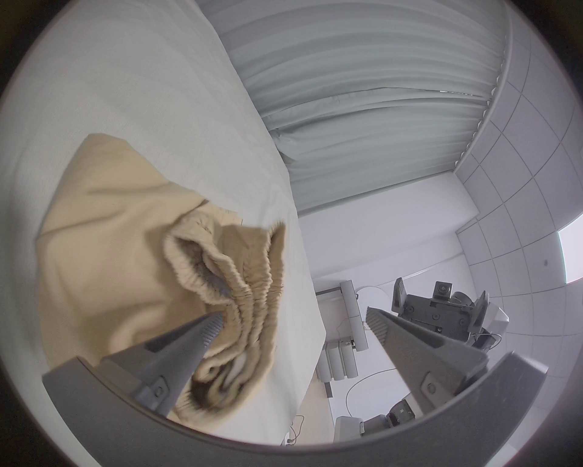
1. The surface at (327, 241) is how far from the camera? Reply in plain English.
The depth is 2.13 m.
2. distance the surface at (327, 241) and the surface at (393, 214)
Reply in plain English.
1.01 m
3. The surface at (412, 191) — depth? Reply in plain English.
I'd say 1.89 m.
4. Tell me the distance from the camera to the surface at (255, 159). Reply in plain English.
Around 0.54 m.
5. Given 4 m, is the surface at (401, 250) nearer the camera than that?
yes
